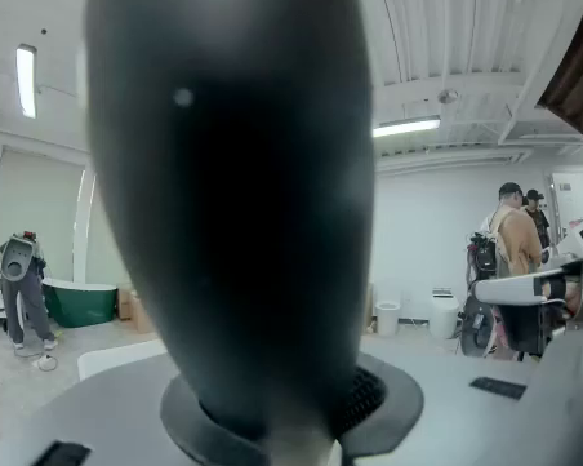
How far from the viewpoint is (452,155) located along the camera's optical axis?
2.290 m

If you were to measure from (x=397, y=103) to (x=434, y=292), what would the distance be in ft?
8.771

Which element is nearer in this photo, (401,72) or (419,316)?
(401,72)

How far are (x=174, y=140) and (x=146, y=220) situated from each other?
35mm

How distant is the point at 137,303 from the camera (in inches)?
81.34

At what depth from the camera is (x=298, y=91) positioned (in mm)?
63

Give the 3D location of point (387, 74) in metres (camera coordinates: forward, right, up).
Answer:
(1.477, 0.942, 1.546)

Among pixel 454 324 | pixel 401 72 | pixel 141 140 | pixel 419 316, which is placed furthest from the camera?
pixel 419 316

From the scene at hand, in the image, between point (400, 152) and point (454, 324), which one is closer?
point (454, 324)

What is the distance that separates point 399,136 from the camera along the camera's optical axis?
2.534m

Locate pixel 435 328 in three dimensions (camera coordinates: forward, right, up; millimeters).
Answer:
(2119, 1936, -1277)

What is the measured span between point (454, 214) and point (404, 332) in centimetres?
195.8

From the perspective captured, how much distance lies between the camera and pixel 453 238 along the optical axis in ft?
8.309

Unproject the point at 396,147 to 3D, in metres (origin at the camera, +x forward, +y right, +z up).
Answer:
(2.874, 1.753, 1.419)

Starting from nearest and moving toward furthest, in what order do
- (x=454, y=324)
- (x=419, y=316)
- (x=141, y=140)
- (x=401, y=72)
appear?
1. (x=141, y=140)
2. (x=401, y=72)
3. (x=454, y=324)
4. (x=419, y=316)

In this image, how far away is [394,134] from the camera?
2518 millimetres

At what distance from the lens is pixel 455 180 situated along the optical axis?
2561 millimetres

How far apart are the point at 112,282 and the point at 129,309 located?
2.760 feet

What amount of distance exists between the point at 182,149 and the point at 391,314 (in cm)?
292.9

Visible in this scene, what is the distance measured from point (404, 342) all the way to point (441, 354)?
0.495m

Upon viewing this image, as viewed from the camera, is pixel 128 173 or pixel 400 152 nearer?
pixel 128 173

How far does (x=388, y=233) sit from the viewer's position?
3.046 m

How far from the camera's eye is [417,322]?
8.555 feet
